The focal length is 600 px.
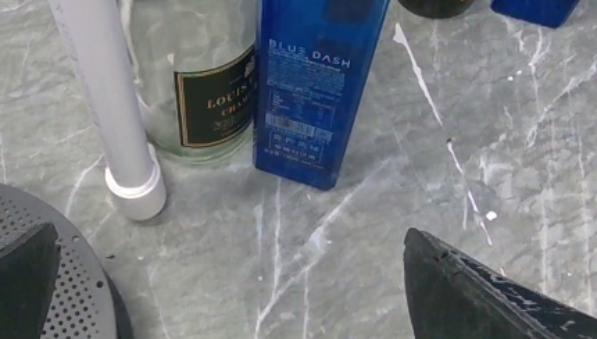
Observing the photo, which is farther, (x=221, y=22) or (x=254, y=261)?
(x=254, y=261)

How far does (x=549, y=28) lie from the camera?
50.8cm

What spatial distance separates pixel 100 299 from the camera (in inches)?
11.97

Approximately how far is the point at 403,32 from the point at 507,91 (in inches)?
3.67

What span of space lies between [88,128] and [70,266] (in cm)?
14.5

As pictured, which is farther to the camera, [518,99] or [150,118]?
[518,99]

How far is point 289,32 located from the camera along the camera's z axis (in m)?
0.288

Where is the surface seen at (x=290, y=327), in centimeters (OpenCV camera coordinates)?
(-0.5, 9.8, 37.3)

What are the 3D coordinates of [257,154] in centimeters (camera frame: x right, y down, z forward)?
(-2.8, -1.0, 40.1)

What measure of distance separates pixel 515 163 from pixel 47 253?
37.3 centimetres

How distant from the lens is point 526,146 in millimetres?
451

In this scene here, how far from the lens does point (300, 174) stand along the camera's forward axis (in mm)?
406

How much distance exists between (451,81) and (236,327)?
0.821 feet

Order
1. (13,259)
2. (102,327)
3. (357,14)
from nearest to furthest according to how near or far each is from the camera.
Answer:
(13,259) → (357,14) → (102,327)

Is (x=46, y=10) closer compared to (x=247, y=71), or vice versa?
(x=247, y=71)

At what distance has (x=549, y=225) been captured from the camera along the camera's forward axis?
0.421 meters

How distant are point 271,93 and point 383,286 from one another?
0.484ft

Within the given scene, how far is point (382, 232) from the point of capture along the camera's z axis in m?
0.408

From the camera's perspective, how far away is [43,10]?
475mm

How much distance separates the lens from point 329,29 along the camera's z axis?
11.02 inches

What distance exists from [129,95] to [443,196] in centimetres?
23.6

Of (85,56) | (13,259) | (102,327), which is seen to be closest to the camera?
(13,259)

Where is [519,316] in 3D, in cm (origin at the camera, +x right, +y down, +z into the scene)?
(3.3, 2.2, 9.4)
